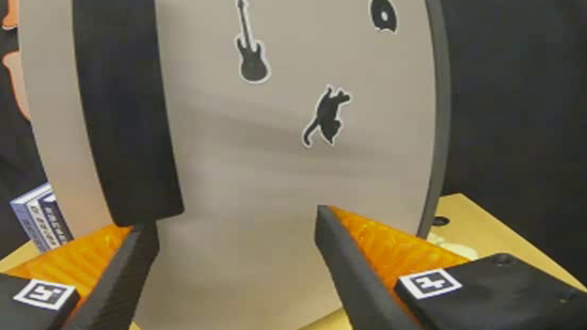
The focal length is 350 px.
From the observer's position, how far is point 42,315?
0.063 metres

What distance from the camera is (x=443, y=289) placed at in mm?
86

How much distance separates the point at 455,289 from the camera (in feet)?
0.279

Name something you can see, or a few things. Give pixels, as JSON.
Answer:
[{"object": "long black handle", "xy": [123, 75]}, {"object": "grey cabinet", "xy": [242, 150]}]

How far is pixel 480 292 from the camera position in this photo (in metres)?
0.081

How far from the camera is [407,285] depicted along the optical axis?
92 mm

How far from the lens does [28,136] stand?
908mm

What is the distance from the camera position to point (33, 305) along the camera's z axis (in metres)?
0.065
